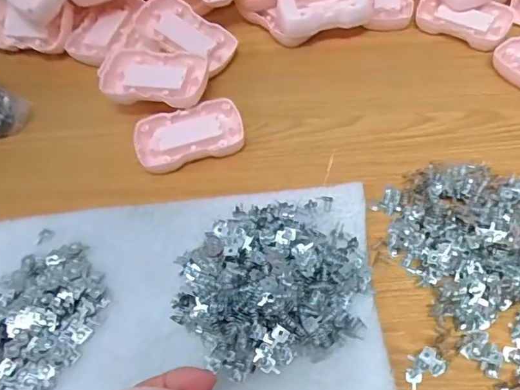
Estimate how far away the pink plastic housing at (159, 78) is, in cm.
41.1
